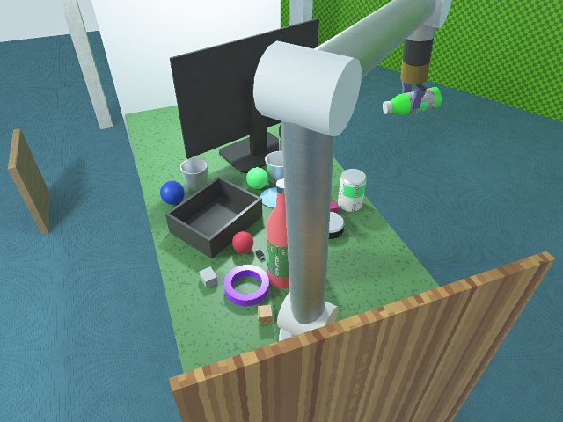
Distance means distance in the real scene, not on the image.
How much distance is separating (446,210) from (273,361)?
88.46 inches

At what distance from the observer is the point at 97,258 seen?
2317 millimetres

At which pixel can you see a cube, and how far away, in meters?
(265, 315), 0.979 meters

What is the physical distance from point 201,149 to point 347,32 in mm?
844

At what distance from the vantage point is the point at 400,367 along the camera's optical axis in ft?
2.668

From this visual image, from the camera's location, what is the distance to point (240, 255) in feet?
3.792

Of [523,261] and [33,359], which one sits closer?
[523,261]

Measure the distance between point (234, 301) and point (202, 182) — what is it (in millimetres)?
432

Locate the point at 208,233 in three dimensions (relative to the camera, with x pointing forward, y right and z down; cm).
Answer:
(121.3, -20.3, 6.3)

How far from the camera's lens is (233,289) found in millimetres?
1041

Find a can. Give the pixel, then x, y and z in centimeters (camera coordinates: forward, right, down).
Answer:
[352,190], at (122.8, 20.1, -5.9)

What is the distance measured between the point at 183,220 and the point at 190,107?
1.067ft

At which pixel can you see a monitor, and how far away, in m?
[229, 96], 1.312 m

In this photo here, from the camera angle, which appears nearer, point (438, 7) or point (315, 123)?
point (315, 123)

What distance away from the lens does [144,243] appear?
7.878 feet

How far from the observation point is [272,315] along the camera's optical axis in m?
0.979

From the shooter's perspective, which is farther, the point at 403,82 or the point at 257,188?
the point at 257,188

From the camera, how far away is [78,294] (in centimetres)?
213.9

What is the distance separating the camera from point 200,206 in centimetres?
127.2

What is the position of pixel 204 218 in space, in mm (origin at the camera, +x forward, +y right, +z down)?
(1258, -224, 22)

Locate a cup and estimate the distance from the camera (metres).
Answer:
[274, 170], 1.334 metres
